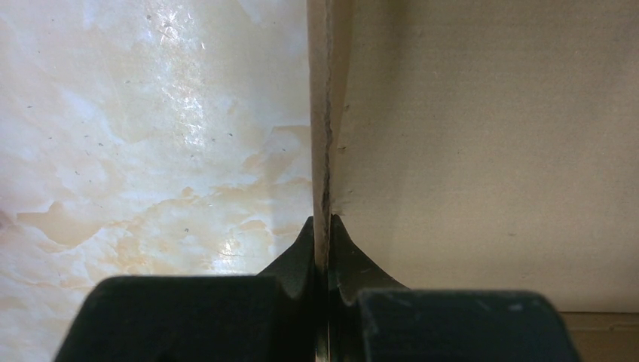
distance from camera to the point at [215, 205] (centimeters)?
Looks like 16.2 cm.
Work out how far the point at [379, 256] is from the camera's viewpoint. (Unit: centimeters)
It's about 17.4 cm away.
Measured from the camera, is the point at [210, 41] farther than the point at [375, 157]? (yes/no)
no
